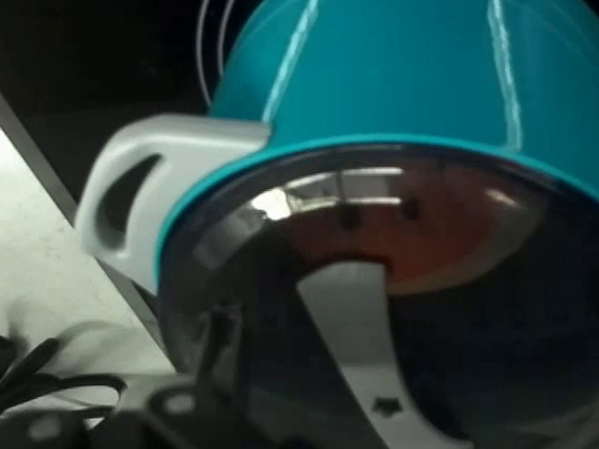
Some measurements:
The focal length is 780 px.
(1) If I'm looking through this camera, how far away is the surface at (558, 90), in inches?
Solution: 5.9
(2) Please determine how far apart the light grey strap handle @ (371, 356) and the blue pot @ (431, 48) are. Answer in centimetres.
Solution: 6.1
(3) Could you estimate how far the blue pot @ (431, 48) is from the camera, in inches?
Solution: 5.8
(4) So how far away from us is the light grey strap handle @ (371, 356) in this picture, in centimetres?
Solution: 15.6
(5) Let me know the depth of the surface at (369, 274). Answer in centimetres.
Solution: 14.5
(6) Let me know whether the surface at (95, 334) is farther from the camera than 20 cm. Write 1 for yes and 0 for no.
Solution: 1
